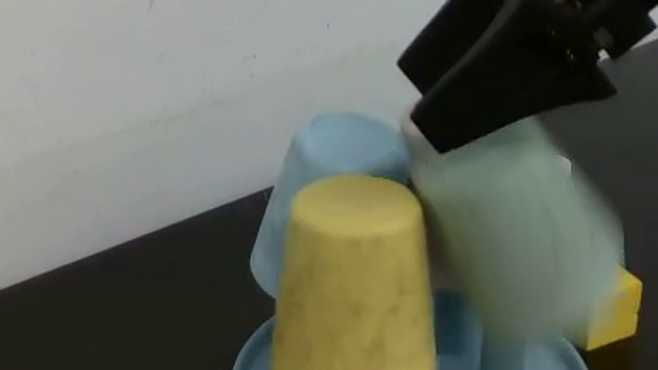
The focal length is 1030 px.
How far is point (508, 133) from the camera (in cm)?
47.7
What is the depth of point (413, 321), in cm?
47.6
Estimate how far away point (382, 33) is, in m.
0.854
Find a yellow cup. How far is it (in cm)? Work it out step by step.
Position in the image: (353, 336)
Endpoints: (278, 294), (430, 294)
Apparent size = 430 − 278 = 152 px
Actual size ≈ 7.0 cm
Depth = focal length × actual size ÷ apparent size = 1030 × 7.0 ÷ 152 = 47.4 cm
